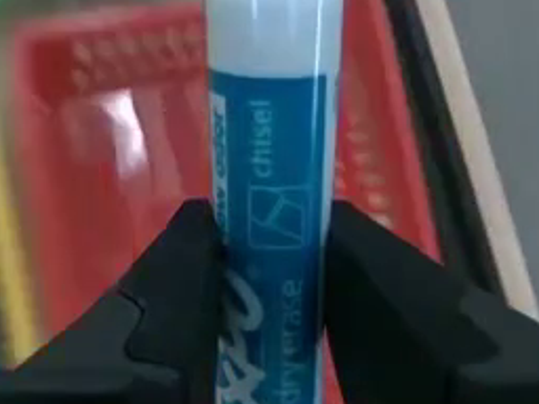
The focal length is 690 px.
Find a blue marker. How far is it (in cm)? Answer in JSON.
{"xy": [268, 253], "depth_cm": 8.9}
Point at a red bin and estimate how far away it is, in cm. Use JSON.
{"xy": [110, 148], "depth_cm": 23.7}
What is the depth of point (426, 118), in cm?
25.8
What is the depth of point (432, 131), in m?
0.259
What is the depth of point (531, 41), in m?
1.279
